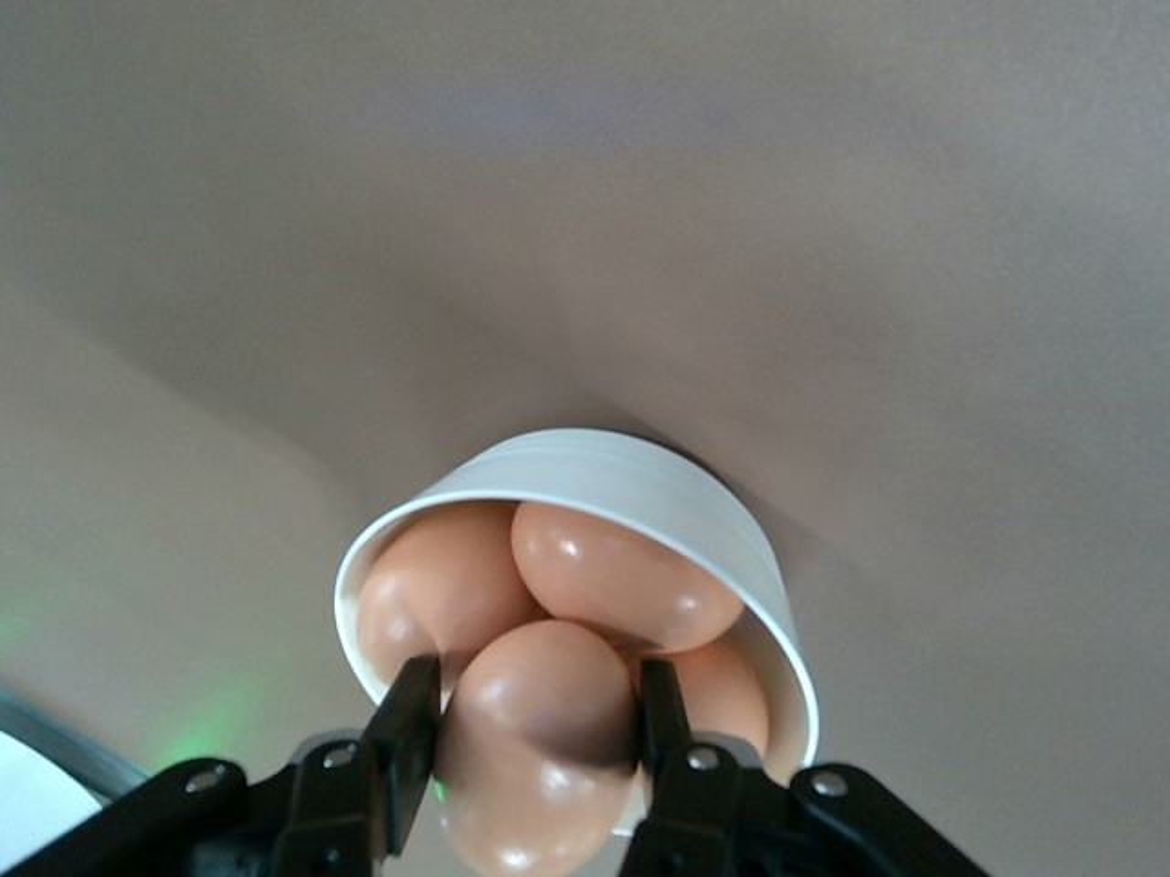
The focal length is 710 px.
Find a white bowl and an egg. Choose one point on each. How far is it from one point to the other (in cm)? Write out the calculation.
White bowl: at (624, 479), depth ~ 14.7 cm
Egg: at (604, 576), depth ~ 14.6 cm
Gap in the image plane ~ 2.0 cm
Depth gap = 14.7 - 14.6 = 0.1 cm
Distance = sqrt(gap in the image plane**2 + depth gap**2) = sqrt(2.0**2 + 0.1**2) = 2.0 cm
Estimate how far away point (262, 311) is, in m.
0.188
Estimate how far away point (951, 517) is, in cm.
16.2
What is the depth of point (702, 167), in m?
0.138
